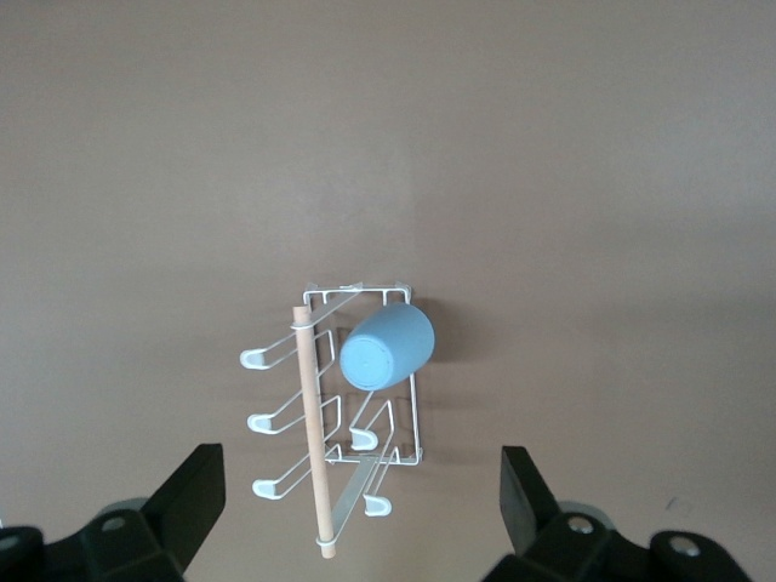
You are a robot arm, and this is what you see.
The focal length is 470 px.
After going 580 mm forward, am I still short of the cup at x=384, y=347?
nope
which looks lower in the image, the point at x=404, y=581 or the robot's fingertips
the point at x=404, y=581
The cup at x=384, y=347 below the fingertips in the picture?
nope
